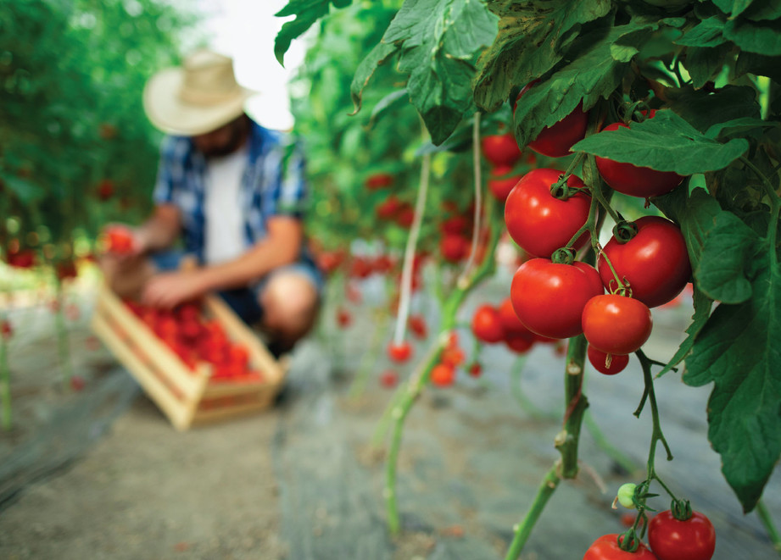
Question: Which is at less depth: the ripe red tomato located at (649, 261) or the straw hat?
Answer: ripe red tomato

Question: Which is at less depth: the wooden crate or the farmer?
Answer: wooden crate

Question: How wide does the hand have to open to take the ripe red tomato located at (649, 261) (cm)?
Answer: 7

